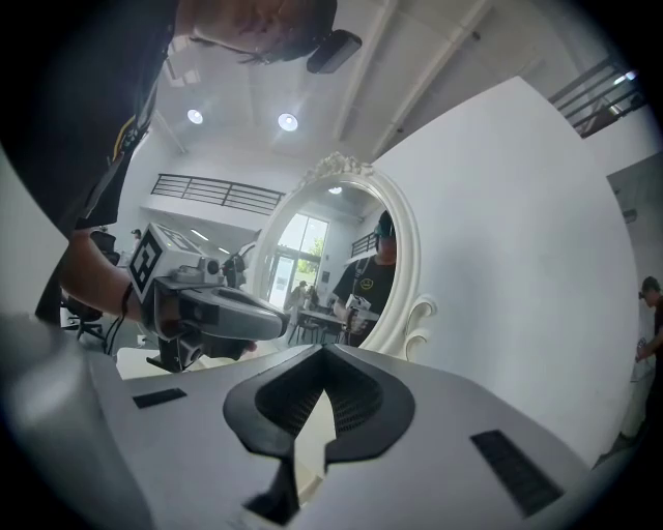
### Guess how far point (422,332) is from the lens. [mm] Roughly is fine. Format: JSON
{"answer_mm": 256}

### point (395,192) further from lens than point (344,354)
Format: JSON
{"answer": true}

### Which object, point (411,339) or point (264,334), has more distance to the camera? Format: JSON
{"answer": "point (411,339)"}

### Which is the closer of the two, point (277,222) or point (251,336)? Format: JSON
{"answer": "point (251,336)"}

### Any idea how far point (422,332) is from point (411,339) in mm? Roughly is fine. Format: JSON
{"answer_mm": 23}

